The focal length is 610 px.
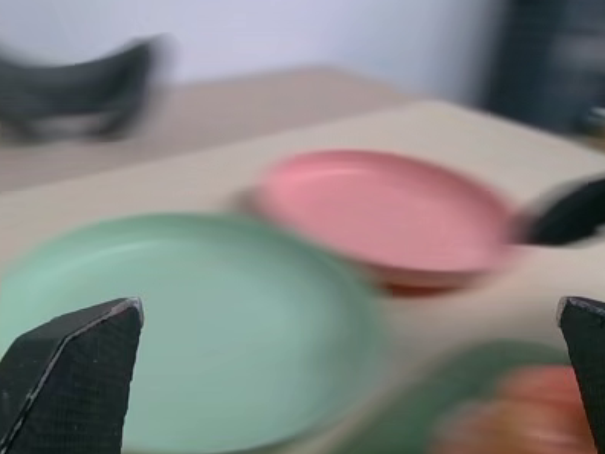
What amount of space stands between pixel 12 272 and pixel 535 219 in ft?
0.799

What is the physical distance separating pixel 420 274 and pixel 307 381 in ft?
0.367

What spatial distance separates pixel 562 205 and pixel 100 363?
20.4 centimetres

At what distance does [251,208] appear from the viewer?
0.444m

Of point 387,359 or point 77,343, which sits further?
point 387,359

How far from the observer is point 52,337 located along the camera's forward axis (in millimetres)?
73

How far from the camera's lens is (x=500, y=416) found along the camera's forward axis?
181 millimetres

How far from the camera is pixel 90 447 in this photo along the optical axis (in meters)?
0.076

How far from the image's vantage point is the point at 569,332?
0.324ft

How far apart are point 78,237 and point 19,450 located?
28.9 centimetres

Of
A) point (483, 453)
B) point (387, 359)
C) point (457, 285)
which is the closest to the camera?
point (483, 453)

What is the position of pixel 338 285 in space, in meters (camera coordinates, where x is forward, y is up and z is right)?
(0.333, -0.032, 0.020)

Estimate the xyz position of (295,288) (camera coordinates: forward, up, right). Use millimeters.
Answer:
(345, -35, -4)

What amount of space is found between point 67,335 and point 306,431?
0.611 feet

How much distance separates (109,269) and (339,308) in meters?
0.130

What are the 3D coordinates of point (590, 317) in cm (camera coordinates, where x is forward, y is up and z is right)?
(9.3, -1.4, 4.4)

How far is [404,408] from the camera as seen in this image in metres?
0.273

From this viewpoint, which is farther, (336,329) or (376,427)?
(336,329)

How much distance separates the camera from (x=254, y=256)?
0.362 meters

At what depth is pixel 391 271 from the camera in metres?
0.356

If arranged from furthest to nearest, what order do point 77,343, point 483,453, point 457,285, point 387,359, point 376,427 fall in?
point 457,285, point 387,359, point 376,427, point 483,453, point 77,343

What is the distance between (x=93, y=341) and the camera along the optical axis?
0.079m

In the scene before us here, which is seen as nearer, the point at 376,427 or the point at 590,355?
the point at 590,355
